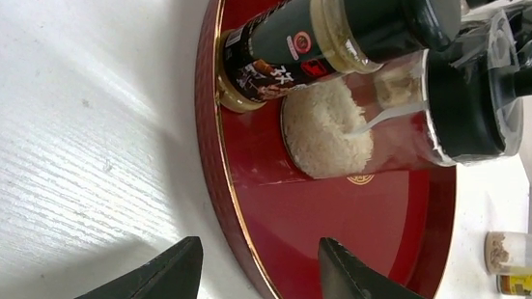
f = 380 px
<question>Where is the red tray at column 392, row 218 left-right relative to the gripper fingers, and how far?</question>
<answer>right 10.8cm</answer>
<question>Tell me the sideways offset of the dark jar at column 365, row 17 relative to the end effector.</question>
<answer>right 3.6cm</answer>
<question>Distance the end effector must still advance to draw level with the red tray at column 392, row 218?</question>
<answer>11.0cm</answer>
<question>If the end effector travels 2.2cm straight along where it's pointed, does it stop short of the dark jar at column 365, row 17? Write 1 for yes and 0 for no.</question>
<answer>1</answer>
